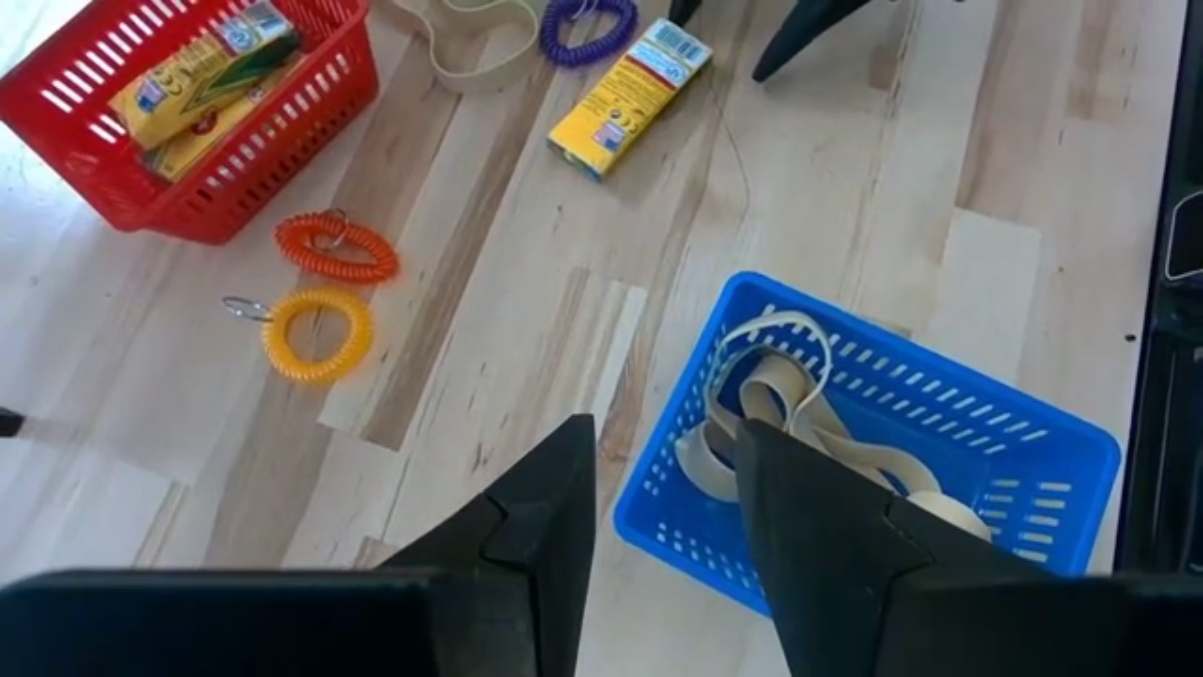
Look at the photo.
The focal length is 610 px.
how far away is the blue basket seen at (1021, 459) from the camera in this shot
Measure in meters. It's roughly 0.249 meters from the lens.
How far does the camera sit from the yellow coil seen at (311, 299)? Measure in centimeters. About 30.5 centimeters from the camera.
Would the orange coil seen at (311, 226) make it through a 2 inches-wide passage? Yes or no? yes
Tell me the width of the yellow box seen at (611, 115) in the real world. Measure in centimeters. It's about 3.5 centimeters across.
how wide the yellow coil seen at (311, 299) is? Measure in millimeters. Looks like 54 millimeters.
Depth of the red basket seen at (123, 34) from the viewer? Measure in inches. Approximately 12.1 inches.
